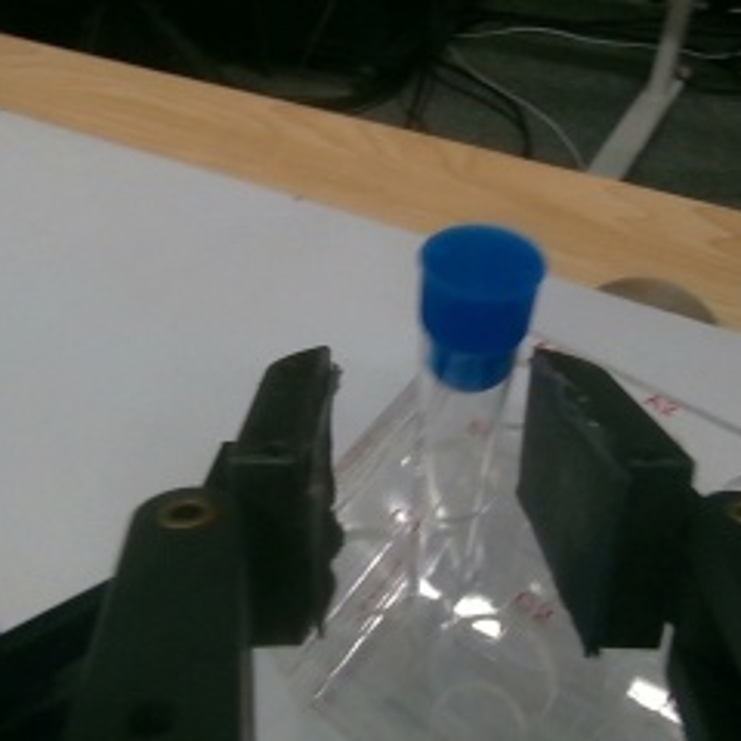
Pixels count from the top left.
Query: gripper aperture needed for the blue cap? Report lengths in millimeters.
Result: 14 millimetres.
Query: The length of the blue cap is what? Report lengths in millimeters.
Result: 21 millimetres.
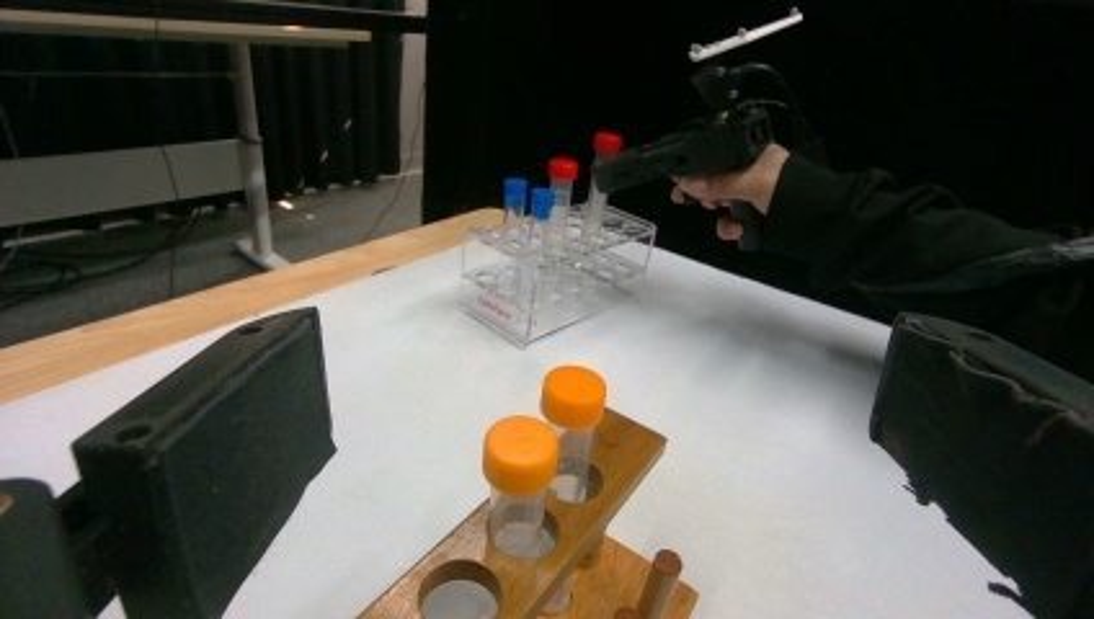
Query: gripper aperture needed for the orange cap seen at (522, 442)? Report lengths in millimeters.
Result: 20 millimetres.
